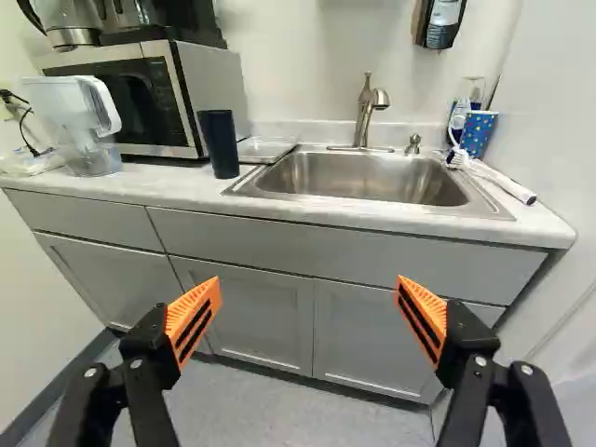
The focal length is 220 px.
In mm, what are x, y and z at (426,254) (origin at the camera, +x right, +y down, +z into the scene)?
(242, 45, 445)

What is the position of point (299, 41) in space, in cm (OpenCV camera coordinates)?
(-2.4, -67.2, 76.7)

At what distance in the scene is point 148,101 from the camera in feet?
1.979

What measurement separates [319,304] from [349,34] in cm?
87.2

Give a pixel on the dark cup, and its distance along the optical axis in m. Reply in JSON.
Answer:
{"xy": [218, 144], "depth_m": 0.544}

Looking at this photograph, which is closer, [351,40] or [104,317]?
[351,40]

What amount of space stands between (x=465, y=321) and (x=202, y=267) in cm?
63.4

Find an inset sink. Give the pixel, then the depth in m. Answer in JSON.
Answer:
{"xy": [363, 182], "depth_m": 0.810}

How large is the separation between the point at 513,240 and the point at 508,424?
415mm

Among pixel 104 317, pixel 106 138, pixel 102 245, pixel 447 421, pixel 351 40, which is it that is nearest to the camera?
pixel 447 421

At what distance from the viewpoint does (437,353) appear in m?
0.121

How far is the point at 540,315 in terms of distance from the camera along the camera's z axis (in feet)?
1.292

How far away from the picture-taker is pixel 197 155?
652 mm

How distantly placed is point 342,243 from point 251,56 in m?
0.819

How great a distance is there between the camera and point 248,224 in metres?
0.512

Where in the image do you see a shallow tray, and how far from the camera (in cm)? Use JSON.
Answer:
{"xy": [264, 148], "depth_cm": 83.2}

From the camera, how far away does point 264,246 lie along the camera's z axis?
1.742ft

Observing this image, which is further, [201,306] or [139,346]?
[201,306]

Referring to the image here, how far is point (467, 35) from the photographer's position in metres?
0.660

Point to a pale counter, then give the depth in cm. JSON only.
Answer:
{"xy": [141, 189], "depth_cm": 55.3}

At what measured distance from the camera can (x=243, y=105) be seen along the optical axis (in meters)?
0.846
